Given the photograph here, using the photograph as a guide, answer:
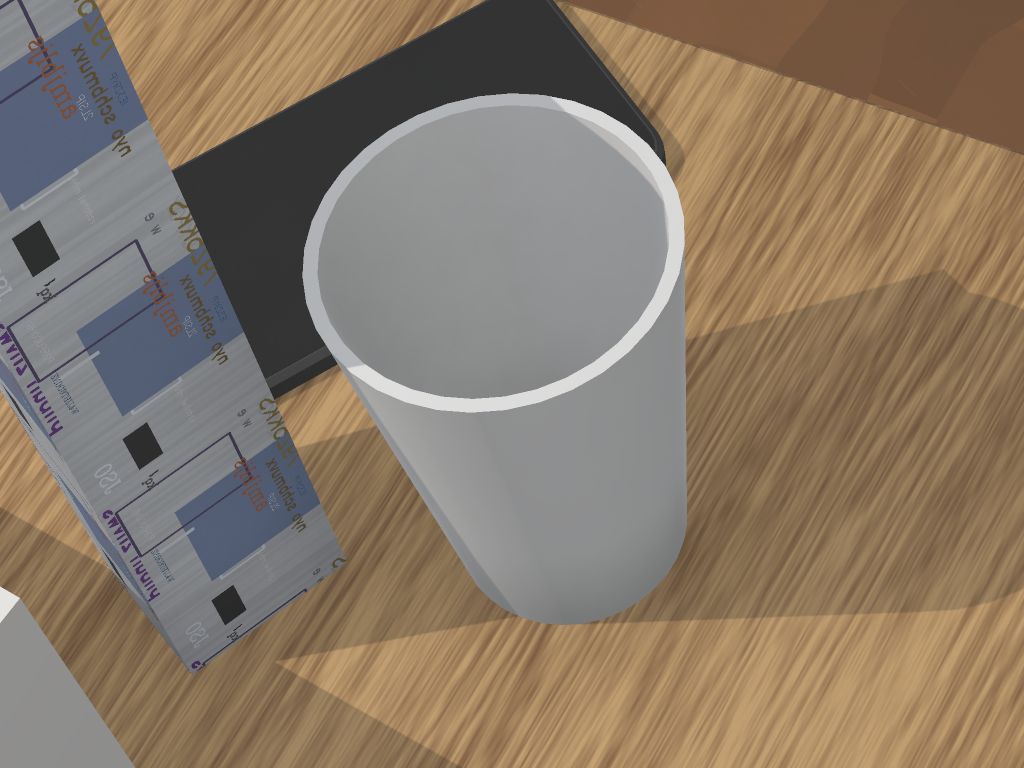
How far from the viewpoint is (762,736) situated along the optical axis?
1.882ft

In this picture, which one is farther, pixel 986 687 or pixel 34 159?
pixel 986 687

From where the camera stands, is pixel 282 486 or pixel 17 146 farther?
pixel 282 486

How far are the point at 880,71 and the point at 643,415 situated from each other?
1026 mm

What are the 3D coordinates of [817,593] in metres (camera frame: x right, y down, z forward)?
(0.067, 0.046, 0.590)

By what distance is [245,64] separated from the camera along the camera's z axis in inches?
27.50

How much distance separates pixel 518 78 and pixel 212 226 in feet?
0.279

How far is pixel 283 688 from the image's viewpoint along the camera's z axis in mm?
599

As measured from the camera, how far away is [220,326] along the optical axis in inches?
20.71

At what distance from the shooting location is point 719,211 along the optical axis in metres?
0.649

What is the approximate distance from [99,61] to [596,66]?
231 millimetres

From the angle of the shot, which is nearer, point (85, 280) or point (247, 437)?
point (85, 280)

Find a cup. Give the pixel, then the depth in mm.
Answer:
[512, 303], 584 mm

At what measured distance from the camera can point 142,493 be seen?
0.546 m

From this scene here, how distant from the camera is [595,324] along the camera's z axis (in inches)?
23.06

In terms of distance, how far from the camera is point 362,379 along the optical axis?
19.95 inches

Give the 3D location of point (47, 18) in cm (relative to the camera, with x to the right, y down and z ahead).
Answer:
(-7.7, -6.1, 44.3)

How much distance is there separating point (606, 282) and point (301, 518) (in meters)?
0.086
